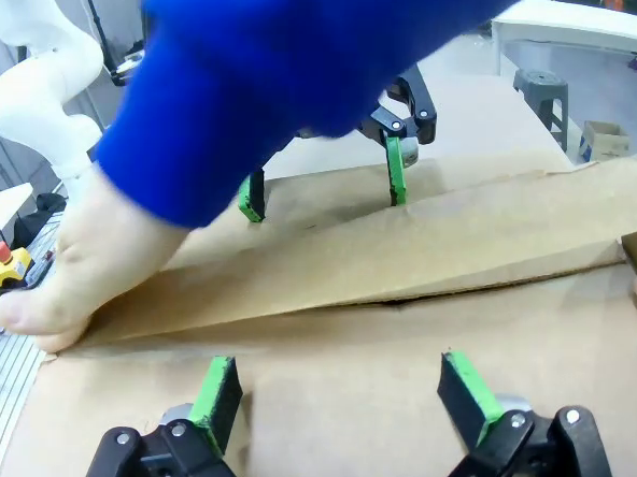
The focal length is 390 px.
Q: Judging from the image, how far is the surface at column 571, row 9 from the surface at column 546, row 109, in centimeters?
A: 57.4 cm
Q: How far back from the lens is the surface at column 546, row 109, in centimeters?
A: 162.3 cm
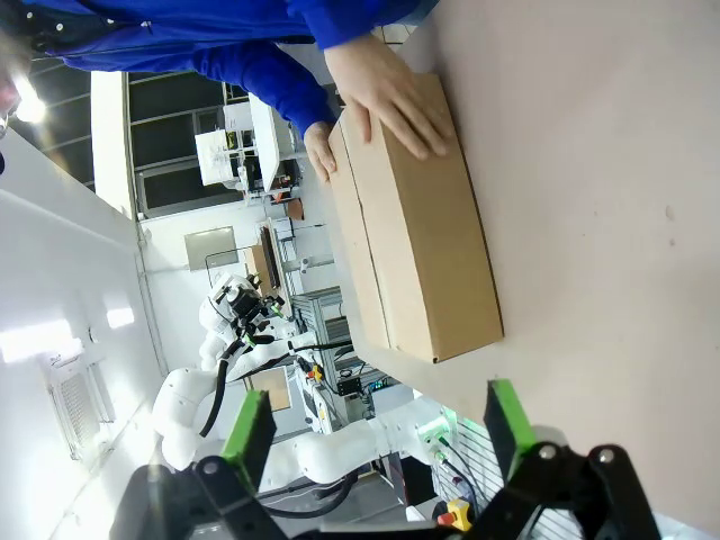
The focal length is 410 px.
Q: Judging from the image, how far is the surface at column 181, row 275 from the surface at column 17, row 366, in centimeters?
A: 342.6 cm
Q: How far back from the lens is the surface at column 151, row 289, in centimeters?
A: 498.9 cm
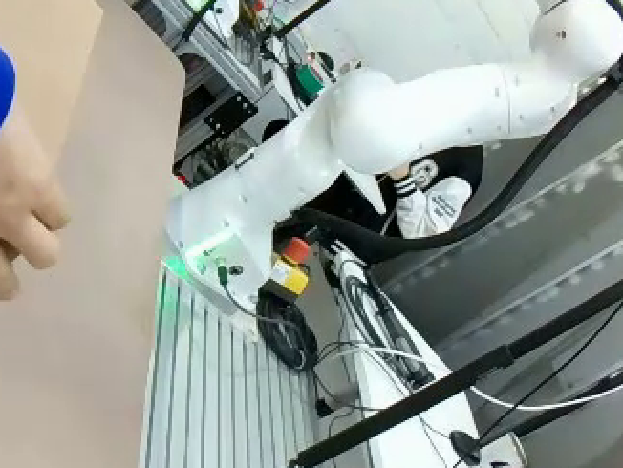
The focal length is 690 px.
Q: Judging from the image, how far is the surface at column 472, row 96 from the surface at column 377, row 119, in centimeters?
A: 12.8 cm
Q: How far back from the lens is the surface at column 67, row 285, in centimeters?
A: 52.3 cm
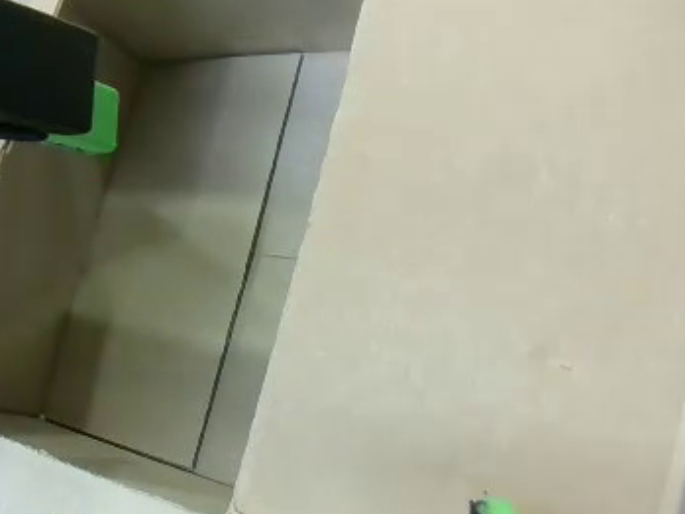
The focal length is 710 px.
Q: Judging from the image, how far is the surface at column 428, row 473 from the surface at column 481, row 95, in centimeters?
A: 10.9 cm
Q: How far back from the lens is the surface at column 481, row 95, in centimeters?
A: 20.5 cm
